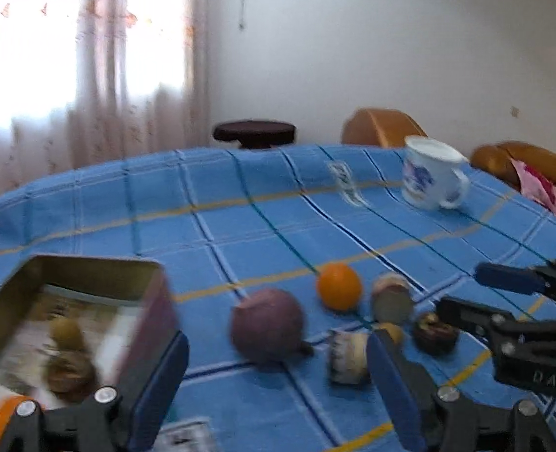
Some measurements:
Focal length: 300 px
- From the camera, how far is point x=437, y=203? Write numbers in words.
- forty-three centimetres
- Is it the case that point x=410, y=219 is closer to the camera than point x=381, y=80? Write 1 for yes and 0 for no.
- 1
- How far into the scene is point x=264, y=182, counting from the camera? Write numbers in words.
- forty-one centimetres
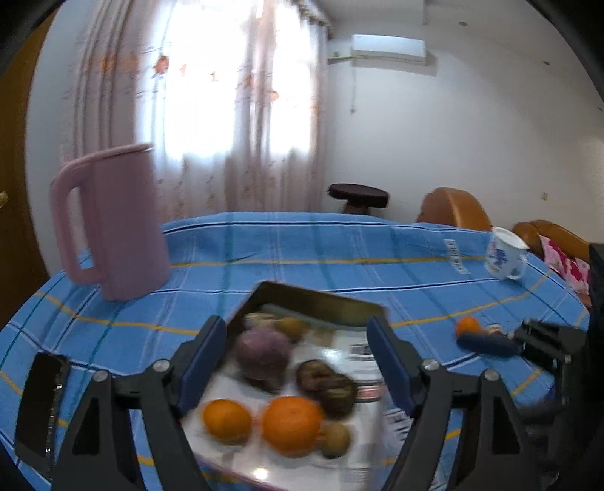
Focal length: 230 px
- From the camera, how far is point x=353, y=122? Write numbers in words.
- two hundred eighteen centimetres
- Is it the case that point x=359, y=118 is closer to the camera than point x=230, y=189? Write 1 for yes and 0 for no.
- 0
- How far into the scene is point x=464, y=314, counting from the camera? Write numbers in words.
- twenty-eight centimetres
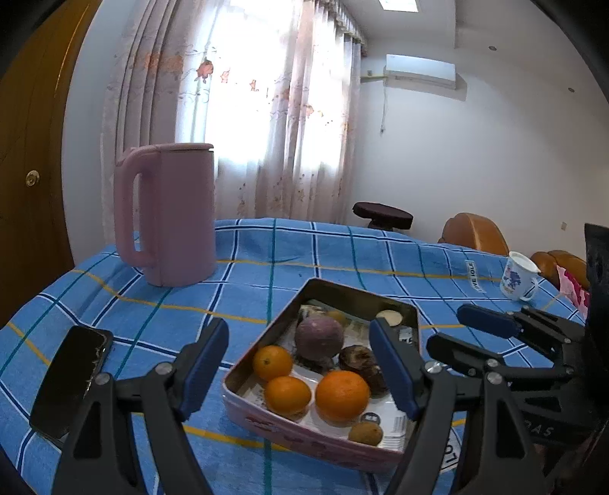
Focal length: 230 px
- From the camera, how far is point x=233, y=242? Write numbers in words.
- forty-four centimetres
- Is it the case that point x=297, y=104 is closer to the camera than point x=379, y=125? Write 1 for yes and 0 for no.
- 1
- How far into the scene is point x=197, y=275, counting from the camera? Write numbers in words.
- thirty-four centimetres
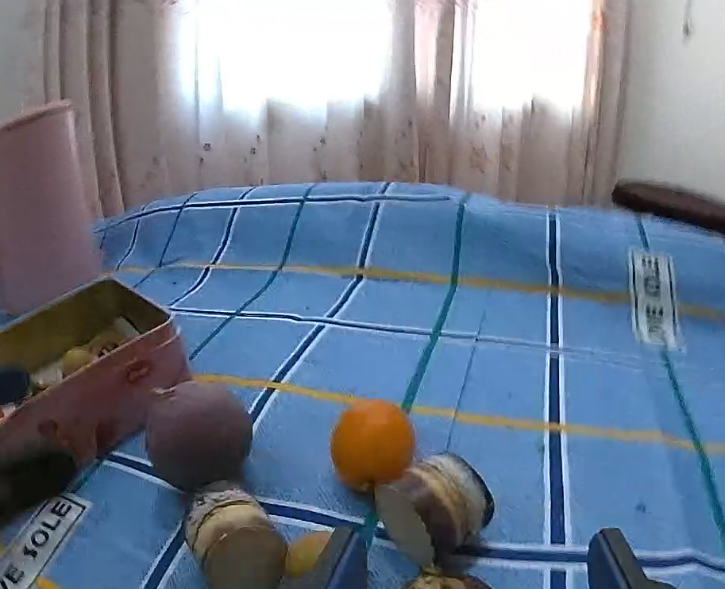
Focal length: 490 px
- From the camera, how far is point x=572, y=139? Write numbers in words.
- one hundred ninety-six centimetres
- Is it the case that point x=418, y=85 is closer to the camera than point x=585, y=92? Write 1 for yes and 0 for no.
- 1
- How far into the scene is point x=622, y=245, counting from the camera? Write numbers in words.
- thirty-four centimetres
